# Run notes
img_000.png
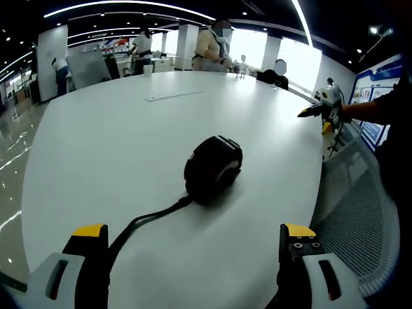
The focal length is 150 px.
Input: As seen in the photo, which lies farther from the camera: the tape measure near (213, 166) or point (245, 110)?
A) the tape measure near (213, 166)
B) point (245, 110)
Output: B
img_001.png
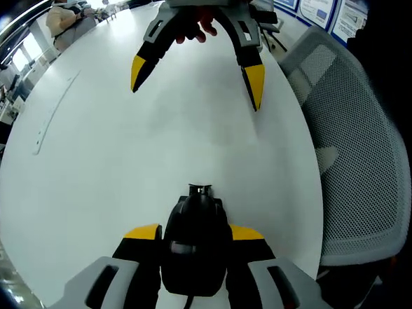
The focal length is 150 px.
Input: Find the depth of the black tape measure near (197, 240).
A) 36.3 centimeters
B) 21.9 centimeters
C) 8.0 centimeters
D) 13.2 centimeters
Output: C
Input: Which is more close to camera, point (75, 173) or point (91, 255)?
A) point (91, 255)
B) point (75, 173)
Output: A
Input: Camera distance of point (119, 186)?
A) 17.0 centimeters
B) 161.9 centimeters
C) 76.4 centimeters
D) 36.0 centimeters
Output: A
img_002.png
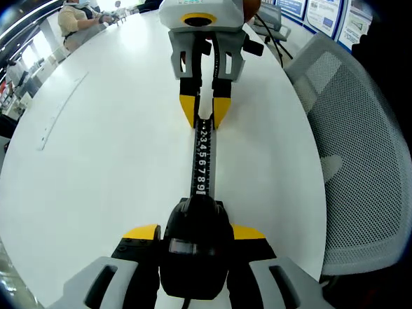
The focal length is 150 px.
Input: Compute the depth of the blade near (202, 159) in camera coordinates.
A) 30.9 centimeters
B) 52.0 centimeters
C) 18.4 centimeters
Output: C
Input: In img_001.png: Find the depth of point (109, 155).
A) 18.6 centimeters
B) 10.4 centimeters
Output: A
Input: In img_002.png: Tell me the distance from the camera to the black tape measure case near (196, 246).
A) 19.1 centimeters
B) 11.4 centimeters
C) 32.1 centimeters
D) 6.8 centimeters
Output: D
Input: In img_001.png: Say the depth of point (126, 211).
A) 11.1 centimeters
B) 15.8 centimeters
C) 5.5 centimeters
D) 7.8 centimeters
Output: B
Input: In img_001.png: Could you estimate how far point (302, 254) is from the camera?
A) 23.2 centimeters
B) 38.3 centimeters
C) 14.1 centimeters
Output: C
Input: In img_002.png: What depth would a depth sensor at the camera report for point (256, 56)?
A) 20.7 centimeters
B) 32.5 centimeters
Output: B
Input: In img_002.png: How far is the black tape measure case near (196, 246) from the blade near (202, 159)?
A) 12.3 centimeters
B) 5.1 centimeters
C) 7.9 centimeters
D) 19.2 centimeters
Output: A
